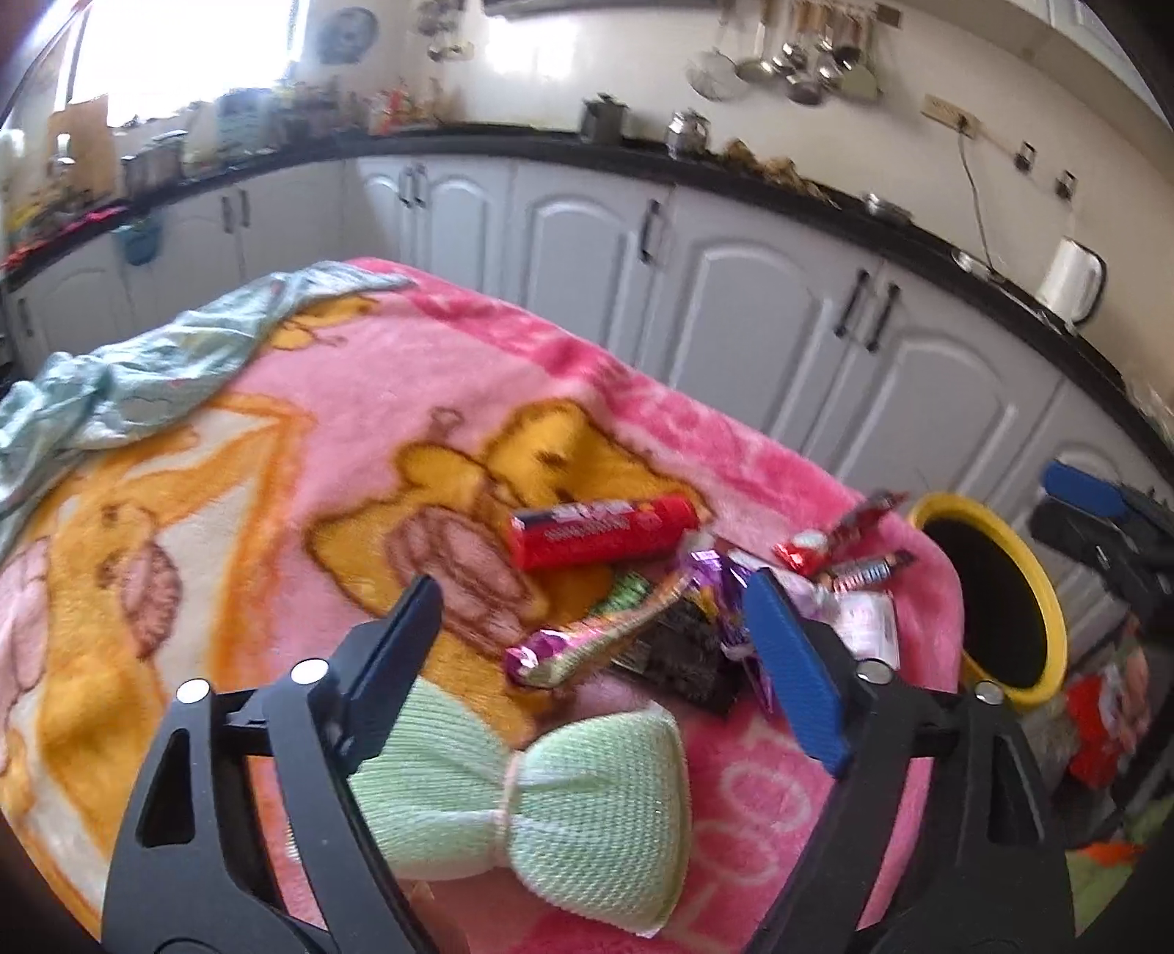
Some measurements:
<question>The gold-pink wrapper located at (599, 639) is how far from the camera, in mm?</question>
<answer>161 millimeters from the camera.</answer>
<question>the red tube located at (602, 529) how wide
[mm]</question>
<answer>31 millimeters</answer>
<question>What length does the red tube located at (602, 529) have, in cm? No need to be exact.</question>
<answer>Maybe 10 centimeters.</answer>
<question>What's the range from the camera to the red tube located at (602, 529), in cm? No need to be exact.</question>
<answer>21 centimeters or so.</answer>
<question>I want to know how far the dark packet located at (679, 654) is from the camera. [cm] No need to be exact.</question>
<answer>Roughly 18 centimeters from the viewpoint.</answer>
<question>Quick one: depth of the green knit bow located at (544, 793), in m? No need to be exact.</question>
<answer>0.11 meters or so.</answer>
